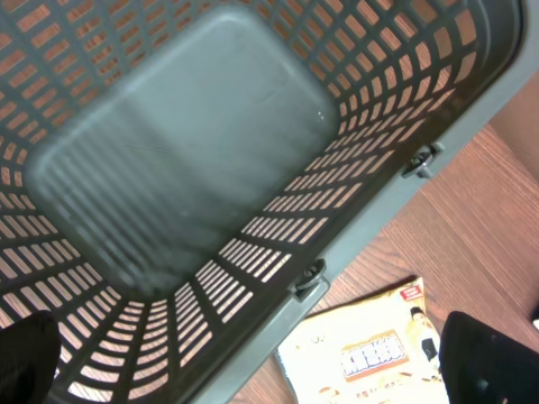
How far does the hand need to go straight ahead to be even with the basket @ (411,168)?
13 centimeters
From the wrist camera view, is the basket @ (411,168) on the gripper's left side? Yes or no?
no
